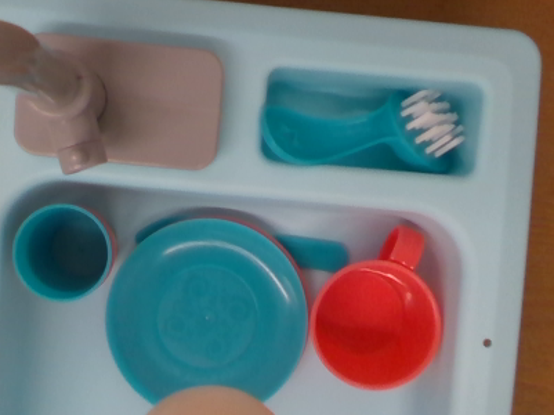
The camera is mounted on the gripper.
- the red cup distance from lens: 32.6 centimetres.
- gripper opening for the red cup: 4.5 centimetres.
